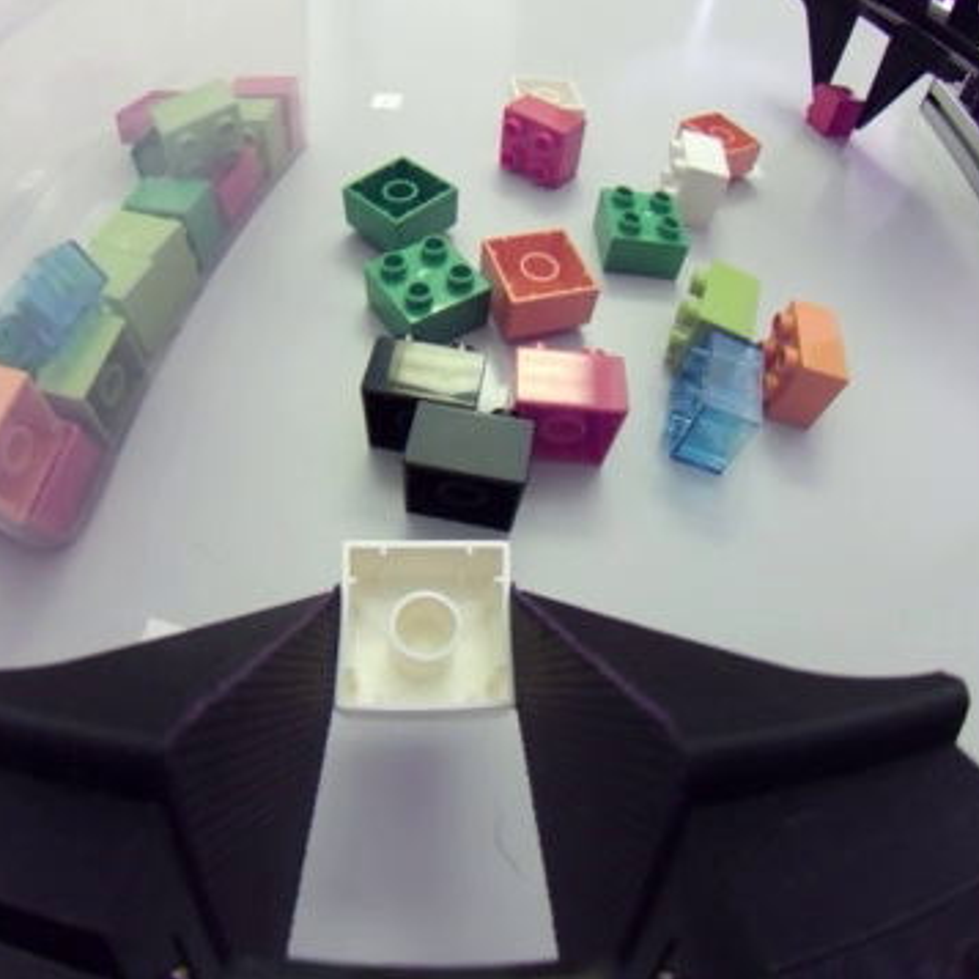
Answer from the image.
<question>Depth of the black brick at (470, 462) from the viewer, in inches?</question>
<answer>Close to 6.0 in.</answer>
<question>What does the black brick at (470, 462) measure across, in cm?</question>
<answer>It measures about 3.0 cm.</answer>
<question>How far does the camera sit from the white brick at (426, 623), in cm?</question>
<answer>11.4 cm.</answer>
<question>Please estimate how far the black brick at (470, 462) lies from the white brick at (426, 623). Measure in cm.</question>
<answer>Somewhere around 5.0 cm.</answer>
